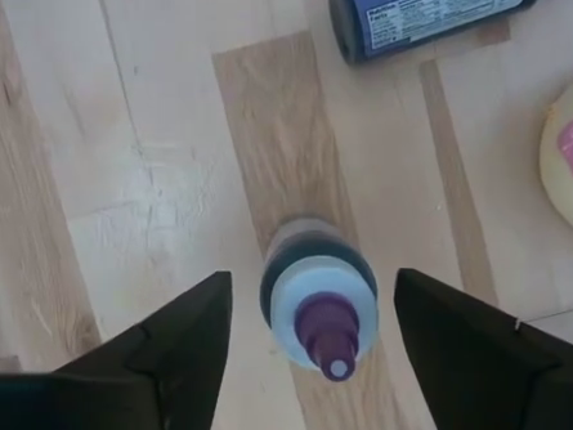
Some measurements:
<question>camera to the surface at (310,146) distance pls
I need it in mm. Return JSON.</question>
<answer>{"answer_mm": 194}</answer>
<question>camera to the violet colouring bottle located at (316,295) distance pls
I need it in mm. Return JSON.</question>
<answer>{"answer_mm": 101}</answer>
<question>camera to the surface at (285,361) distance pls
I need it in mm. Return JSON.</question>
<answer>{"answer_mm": 205}</answer>
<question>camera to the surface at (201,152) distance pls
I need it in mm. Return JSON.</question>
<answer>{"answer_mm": 195}</answer>
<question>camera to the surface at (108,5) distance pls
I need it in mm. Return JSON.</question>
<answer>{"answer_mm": 188}</answer>
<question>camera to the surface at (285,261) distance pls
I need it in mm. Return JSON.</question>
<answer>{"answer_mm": 115}</answer>
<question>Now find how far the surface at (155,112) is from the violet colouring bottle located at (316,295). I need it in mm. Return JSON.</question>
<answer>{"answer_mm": 133}</answer>
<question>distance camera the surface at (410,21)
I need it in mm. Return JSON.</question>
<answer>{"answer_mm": 158}</answer>
